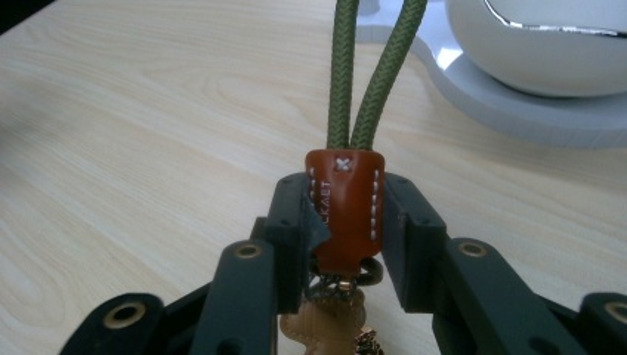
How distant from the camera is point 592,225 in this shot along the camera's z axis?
15.3cm

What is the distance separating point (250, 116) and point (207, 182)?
0.062m

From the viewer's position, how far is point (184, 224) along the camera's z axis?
0.199m

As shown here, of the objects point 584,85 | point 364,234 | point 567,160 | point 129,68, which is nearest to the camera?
point 364,234

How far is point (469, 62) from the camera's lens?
0.209m

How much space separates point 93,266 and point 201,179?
0.267 ft

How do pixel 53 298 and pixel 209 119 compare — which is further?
pixel 209 119

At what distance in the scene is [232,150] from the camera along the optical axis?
226mm

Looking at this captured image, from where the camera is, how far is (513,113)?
0.182 m

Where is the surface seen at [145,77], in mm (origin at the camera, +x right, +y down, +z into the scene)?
(-157, -93, 299)

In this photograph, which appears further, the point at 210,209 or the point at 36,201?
the point at 36,201

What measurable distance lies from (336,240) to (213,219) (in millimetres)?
132

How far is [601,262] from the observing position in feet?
0.470

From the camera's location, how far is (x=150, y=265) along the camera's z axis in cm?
18.6

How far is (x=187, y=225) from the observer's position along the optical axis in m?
0.197

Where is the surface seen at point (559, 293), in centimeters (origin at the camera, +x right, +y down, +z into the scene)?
(10.8, 5.1, 13.9)

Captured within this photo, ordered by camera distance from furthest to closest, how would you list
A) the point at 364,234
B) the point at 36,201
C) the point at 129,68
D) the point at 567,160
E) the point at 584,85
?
1. the point at 129,68
2. the point at 36,201
3. the point at 567,160
4. the point at 584,85
5. the point at 364,234

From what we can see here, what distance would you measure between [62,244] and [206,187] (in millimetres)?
99

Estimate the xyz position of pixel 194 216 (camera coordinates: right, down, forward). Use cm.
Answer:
(-7.4, 2.5, 20.0)

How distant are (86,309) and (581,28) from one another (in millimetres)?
274

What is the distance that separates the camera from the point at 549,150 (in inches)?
7.06

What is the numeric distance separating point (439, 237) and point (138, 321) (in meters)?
0.061

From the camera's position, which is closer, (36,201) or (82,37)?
(36,201)
